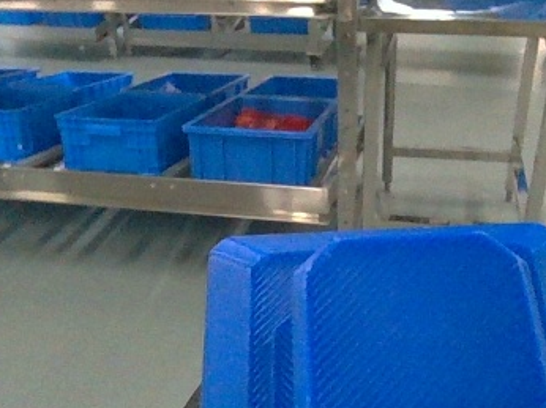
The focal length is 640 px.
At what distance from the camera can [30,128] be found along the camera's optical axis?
6.818 ft

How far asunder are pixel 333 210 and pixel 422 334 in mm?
1778

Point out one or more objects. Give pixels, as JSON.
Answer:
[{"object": "bottom shelf", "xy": [117, 188]}]

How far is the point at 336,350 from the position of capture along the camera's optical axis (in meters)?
0.067

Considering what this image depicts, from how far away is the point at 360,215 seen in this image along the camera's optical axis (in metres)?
1.969

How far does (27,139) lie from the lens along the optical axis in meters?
2.063

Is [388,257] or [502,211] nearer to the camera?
[388,257]

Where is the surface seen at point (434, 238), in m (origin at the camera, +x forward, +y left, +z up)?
(0.074, -0.019, -0.004)

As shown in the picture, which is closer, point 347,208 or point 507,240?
point 507,240

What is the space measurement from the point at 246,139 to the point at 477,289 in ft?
5.532

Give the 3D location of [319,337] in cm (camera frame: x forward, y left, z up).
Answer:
(6.7, -0.5, -1.4)

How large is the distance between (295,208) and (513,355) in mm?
1713

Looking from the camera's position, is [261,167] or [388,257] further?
[261,167]

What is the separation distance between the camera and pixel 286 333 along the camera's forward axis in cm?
6.9

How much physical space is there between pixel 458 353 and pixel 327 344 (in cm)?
1.4

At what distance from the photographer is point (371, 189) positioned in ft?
6.275

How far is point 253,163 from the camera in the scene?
1769mm

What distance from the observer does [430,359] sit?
0.065 metres
